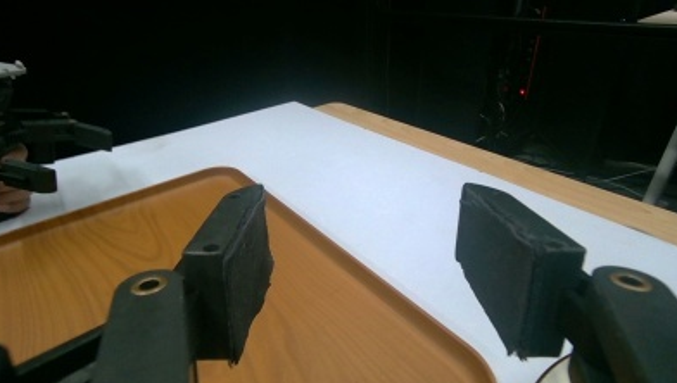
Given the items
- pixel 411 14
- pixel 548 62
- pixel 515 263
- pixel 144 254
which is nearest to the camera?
pixel 515 263

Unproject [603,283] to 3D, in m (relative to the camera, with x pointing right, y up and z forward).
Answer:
(0.044, -0.015, 0.063)

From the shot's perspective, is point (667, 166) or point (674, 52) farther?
point (674, 52)

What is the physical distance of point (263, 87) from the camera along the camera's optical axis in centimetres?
118.0

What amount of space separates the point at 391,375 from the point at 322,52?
126.6 cm

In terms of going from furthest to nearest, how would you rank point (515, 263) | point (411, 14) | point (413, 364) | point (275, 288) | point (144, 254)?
1. point (411, 14)
2. point (144, 254)
3. point (275, 288)
4. point (413, 364)
5. point (515, 263)

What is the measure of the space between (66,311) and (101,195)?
0.188 metres

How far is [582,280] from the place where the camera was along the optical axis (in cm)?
6.9

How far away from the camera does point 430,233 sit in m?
0.349

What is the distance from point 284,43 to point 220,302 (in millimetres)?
1238

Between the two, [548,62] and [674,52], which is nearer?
[674,52]

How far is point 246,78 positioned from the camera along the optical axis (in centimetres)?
112.2

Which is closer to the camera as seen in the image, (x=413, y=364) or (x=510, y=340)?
(x=510, y=340)

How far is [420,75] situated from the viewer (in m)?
1.602

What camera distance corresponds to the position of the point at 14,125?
359 mm

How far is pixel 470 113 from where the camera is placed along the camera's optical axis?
1.650 meters

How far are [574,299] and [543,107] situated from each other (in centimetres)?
216.0

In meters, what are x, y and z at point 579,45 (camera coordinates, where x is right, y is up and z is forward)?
(1.026, 0.623, 1.608)

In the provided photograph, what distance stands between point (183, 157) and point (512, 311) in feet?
1.652

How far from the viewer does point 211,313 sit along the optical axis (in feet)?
0.226

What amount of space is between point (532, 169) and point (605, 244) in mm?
179

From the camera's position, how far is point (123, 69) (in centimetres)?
86.4

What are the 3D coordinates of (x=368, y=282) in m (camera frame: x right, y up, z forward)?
(0.023, -0.068, 0.285)
